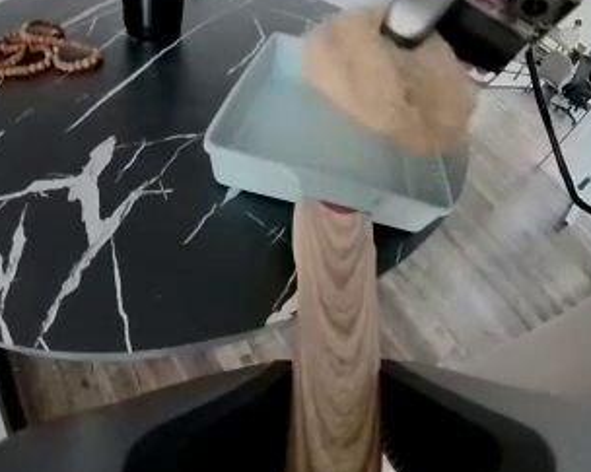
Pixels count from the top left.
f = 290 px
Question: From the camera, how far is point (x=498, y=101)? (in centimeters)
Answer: 246.6 centimeters

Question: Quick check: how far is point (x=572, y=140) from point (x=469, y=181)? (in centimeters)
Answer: 132.0 centimeters

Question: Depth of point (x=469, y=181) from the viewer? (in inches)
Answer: 59.3 inches

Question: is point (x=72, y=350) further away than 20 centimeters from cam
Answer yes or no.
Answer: No

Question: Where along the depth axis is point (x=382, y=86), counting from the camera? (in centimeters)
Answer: 12.2 centimeters

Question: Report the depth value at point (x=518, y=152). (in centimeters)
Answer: 190.8 centimeters

